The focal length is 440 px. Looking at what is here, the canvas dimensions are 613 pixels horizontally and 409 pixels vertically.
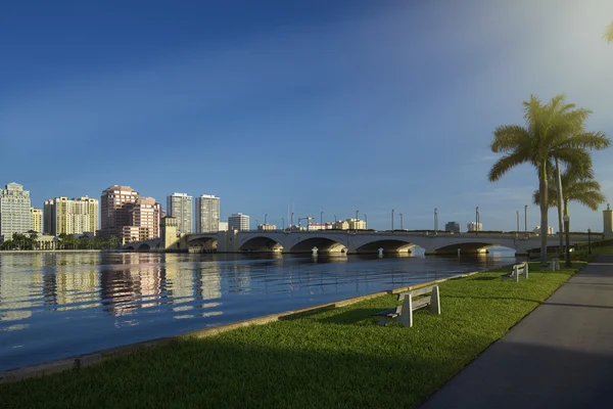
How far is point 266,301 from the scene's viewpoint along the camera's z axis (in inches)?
771

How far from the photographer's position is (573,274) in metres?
21.7

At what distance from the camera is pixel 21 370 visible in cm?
591

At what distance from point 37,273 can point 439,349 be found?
42.9 metres

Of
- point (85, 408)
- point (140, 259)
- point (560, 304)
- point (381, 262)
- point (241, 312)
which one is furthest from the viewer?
point (140, 259)

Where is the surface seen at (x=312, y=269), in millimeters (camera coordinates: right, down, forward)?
(568, 6558, 44688)

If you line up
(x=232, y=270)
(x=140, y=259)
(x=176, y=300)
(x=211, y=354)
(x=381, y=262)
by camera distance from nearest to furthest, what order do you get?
(x=211, y=354)
(x=176, y=300)
(x=232, y=270)
(x=381, y=262)
(x=140, y=259)

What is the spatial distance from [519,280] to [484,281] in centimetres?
141

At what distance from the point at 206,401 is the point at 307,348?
2.63 metres

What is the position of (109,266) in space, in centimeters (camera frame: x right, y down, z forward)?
(-2396, 753, 5384)

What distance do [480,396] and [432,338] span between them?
265cm

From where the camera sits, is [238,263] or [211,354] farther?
[238,263]

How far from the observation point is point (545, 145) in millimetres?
25453

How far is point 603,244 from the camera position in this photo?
59562 millimetres

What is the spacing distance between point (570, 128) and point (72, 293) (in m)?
29.1

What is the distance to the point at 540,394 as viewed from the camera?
5371 mm

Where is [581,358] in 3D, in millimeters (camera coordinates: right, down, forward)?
(4289, 2395, 6887)

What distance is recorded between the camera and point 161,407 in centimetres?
492

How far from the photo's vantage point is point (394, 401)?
5.03 m

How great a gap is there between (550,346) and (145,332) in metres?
9.94

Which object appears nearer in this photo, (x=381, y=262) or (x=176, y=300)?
(x=176, y=300)

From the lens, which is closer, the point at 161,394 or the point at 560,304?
the point at 161,394

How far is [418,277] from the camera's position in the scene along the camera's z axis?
31719 mm
